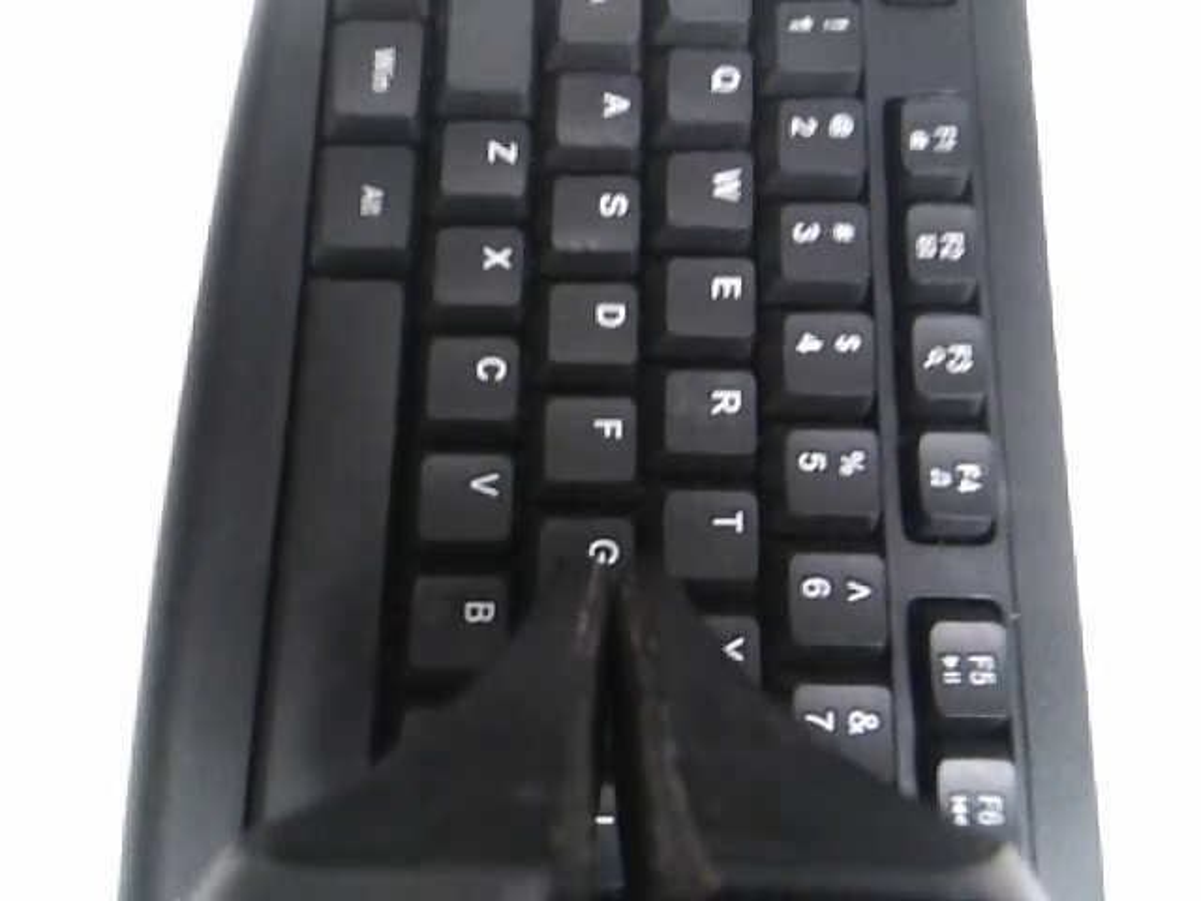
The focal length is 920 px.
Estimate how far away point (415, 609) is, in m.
0.140
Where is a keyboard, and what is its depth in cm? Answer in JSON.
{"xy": [614, 282], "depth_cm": 15.2}
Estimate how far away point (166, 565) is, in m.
0.149
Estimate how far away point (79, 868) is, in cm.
15.0
